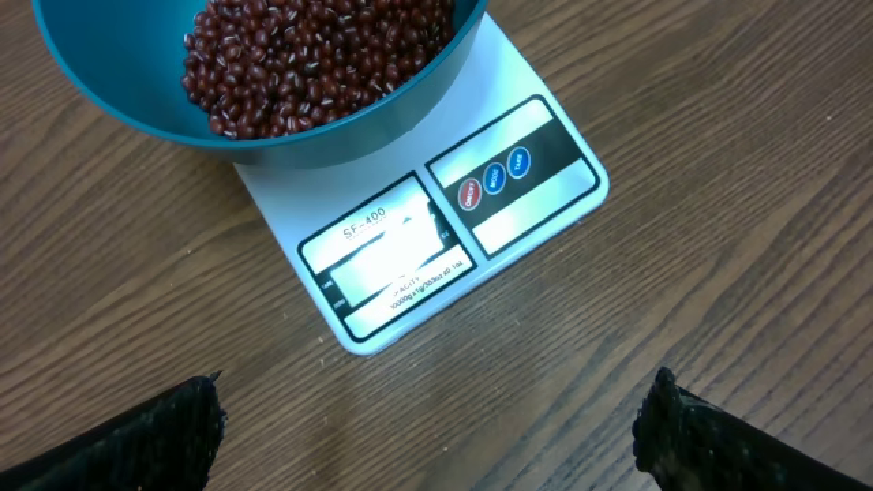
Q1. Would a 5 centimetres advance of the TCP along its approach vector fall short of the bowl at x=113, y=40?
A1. yes

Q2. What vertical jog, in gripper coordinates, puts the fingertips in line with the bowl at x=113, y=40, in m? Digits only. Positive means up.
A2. +0.069

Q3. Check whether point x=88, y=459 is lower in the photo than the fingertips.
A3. yes

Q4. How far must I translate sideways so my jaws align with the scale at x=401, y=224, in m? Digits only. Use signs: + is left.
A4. +0.017

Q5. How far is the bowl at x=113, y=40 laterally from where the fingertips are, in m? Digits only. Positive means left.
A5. +0.129

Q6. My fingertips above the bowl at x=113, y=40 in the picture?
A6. no

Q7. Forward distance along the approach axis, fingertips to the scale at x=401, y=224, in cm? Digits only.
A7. 12.4

